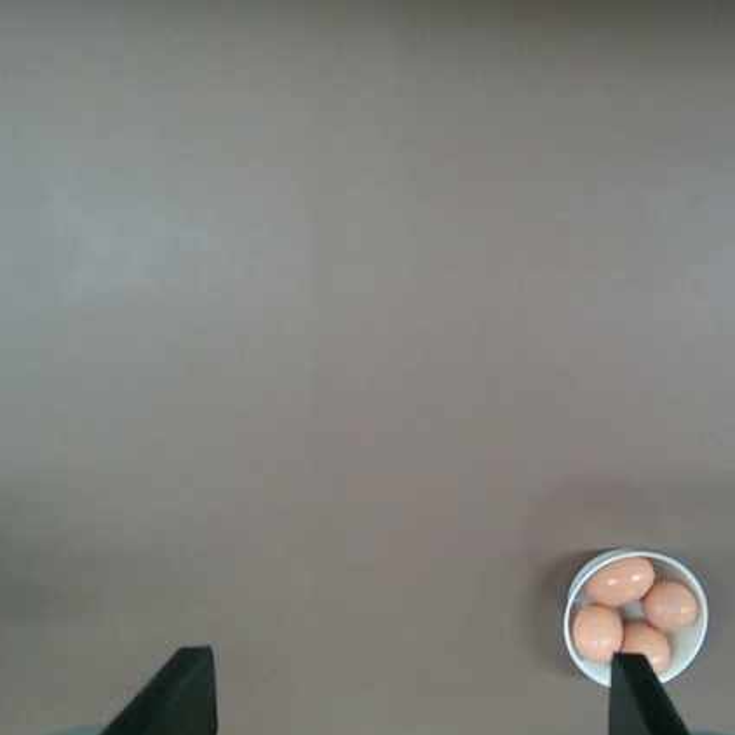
**Question:** Do I correct left or right to get aligned with the orange-brown egg located at 669,601? Use a full sentence.
**Answer:** For alignment with the orange-brown egg located at 669,601, the direction of travel is right.

